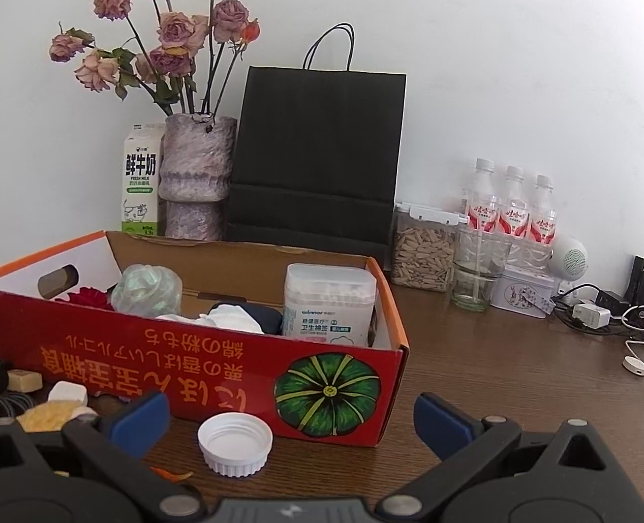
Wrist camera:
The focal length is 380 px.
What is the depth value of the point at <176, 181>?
Around 577 millimetres

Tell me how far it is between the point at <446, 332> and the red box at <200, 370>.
Around 307 millimetres

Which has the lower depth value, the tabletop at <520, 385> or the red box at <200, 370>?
The red box

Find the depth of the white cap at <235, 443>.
Around 183 millimetres

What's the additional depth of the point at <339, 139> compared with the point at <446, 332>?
Around 128 millimetres

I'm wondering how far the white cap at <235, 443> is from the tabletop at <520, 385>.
Around 270 millimetres

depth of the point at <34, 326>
Around 198 millimetres

